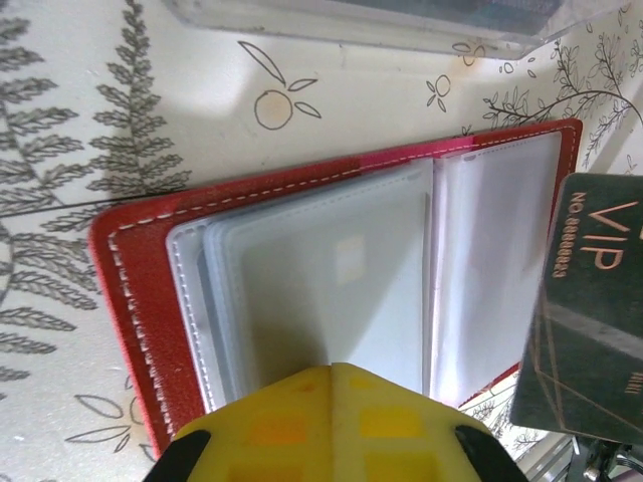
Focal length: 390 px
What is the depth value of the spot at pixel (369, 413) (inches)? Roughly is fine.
Roughly 3 inches.
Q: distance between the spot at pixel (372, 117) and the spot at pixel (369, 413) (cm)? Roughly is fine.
Around 7 centimeters.
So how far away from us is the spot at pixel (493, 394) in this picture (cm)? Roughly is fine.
18 centimeters from the camera.
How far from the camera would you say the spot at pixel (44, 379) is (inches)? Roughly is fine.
Roughly 3 inches.
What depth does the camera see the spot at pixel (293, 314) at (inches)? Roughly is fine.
The camera is 3 inches from the spot at pixel (293, 314).
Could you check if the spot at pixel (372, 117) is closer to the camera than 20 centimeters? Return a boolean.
True
